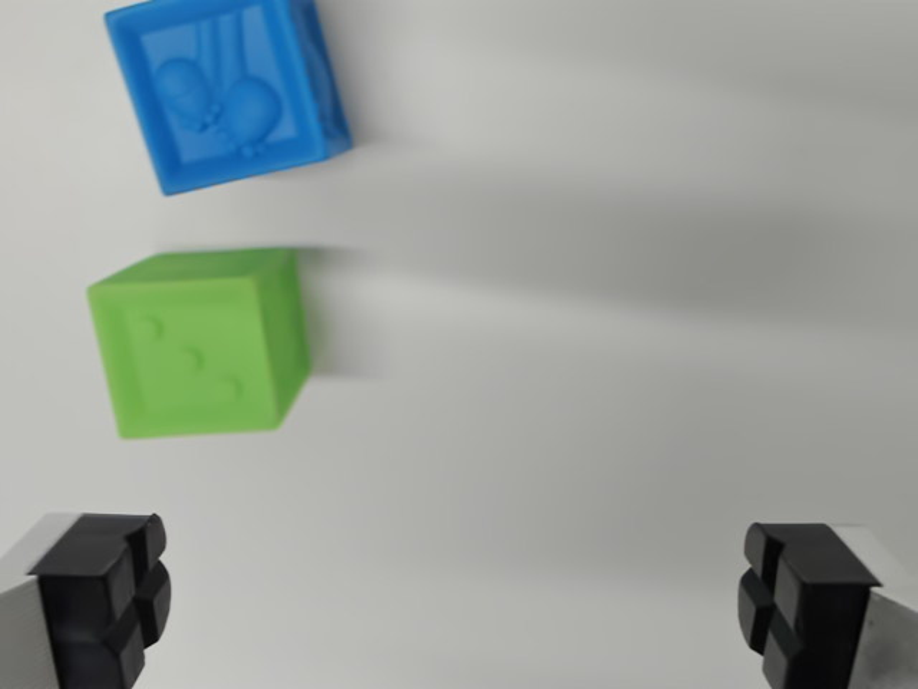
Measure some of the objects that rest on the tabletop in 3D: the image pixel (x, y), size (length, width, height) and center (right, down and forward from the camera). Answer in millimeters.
1. green block: [194, 342], [56, 55, 52], [-88, -4, 264] mm

